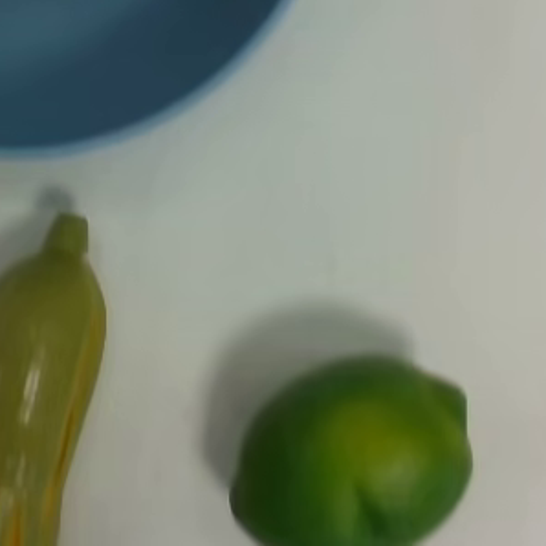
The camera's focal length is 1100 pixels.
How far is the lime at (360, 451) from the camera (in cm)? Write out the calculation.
Actual span ~ 7.6 cm
Opposite edges: (242, 451), (469, 451)
Apparent span = 469 - 242 = 227 px
Depth = focal length * actual span / apparent span = 1100 * 7.6 / 227 = 36.8 cm
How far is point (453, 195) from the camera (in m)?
0.404
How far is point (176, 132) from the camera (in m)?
0.428
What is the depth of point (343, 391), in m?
0.365
